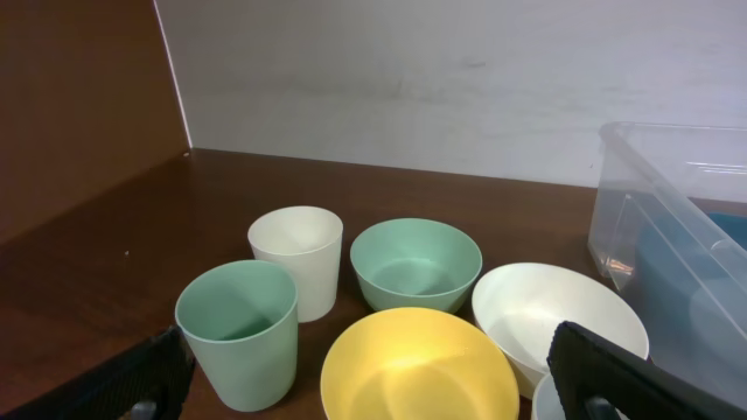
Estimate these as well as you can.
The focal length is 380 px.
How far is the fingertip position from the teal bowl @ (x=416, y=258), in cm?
31.8 centimeters.

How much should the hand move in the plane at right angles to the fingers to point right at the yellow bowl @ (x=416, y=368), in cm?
Right: 3.2 centimeters / down: 16.1 centimeters.

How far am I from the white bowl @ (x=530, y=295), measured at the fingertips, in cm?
28.7 centimeters.

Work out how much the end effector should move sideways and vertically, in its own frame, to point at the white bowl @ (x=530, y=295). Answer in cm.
Right: 14.1 centimeters / down: 14.7 centimeters.

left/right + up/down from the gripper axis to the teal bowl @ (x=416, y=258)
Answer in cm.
Right: 4.4 centimeters / down: 15.4 centimeters.

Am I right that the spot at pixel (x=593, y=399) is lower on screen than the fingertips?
Yes.

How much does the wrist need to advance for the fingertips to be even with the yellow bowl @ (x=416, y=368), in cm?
13.5 centimeters.

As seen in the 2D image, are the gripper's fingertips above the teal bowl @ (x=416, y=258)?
No.

